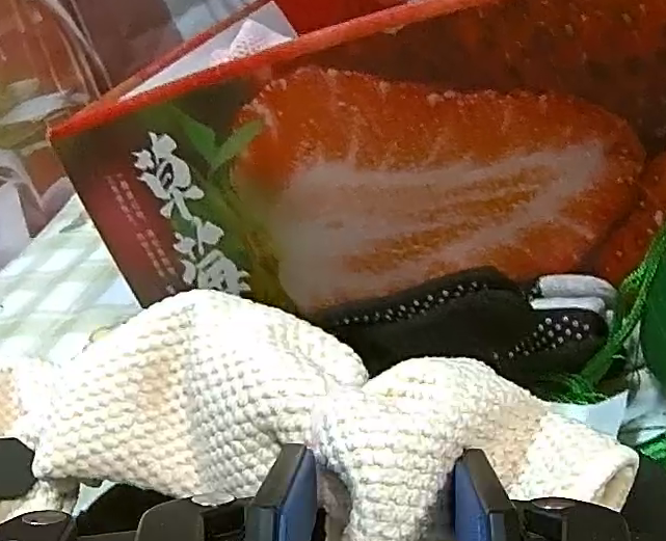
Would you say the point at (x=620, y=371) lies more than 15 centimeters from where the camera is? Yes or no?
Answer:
yes
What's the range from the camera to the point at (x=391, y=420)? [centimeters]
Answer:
Depth: 13.3 centimeters.
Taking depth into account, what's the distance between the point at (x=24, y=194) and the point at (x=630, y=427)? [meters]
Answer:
0.673 meters or so.
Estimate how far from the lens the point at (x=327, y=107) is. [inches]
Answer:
It's 10.5 inches away.
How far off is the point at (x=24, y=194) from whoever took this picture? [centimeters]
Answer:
I'd estimate 74.1 centimeters.
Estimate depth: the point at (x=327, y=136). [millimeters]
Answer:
About 273 millimeters from the camera.
